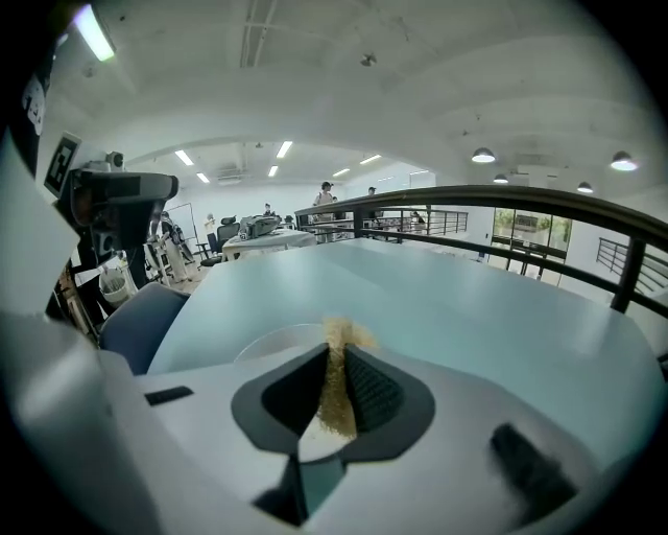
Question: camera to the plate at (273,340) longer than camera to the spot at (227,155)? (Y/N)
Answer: N

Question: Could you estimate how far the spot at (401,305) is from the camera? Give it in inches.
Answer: 10.7

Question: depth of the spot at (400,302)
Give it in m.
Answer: 0.282

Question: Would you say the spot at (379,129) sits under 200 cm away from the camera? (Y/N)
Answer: N

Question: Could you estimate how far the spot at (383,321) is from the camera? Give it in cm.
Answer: 23.7

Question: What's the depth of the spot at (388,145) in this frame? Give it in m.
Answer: 2.712

